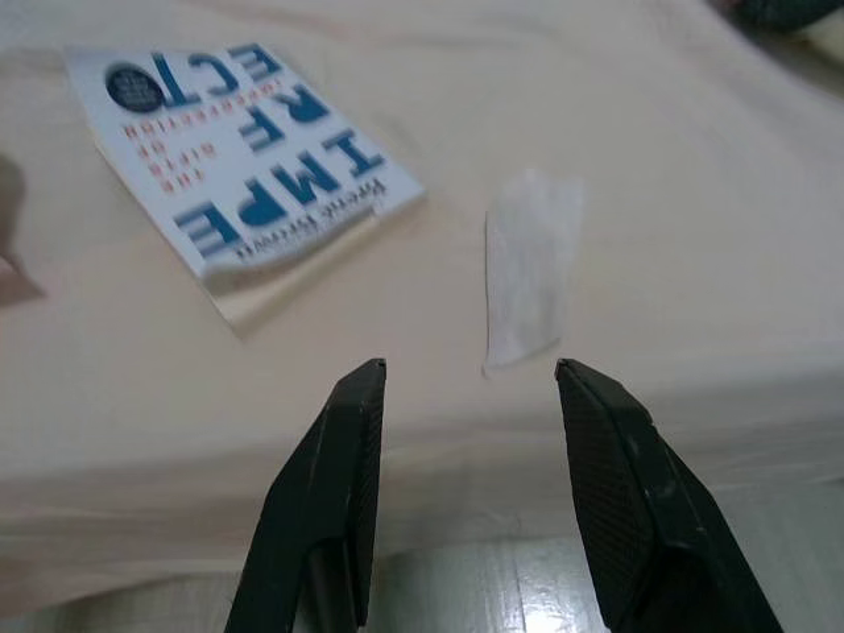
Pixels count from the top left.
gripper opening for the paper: 0.046 m
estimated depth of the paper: 0.304 m
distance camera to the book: 0.329 m
